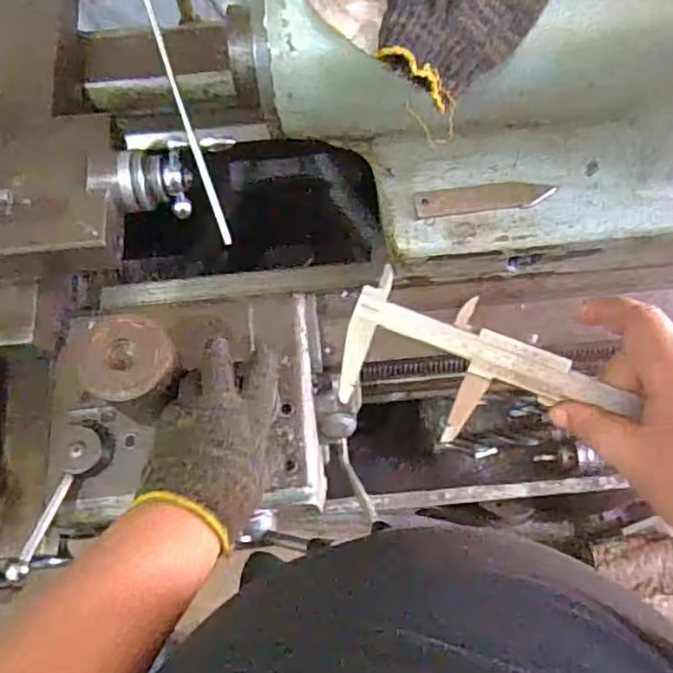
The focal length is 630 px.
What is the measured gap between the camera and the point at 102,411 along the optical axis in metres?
0.599

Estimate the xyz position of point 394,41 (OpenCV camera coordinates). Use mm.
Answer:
(41, -208, 442)

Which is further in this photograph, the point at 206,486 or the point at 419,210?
the point at 419,210

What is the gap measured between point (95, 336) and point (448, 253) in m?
0.332

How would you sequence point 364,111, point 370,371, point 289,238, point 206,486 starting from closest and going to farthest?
point 206,486 → point 364,111 → point 370,371 → point 289,238

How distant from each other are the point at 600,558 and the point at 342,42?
1.075 meters

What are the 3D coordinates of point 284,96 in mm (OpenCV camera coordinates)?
(-40, -186, 488)

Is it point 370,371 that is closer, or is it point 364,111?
point 364,111

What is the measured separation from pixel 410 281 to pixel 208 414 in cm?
28.3

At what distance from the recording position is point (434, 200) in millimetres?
616

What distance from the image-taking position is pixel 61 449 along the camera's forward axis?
591 mm

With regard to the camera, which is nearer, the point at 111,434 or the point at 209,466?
the point at 209,466

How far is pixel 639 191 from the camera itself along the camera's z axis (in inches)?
23.71

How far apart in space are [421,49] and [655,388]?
285mm

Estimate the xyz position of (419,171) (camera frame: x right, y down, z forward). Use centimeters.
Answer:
(8.2, -16.4, 62.2)

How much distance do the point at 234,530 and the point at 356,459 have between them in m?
0.548

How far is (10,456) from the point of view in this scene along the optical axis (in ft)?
1.934

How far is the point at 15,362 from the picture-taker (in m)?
0.601

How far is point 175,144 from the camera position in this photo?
22.10 inches

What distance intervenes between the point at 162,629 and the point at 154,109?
22.77 inches

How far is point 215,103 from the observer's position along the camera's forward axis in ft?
2.435

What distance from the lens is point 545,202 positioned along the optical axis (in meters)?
0.613

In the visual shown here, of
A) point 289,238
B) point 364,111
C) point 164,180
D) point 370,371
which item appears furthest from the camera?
point 289,238
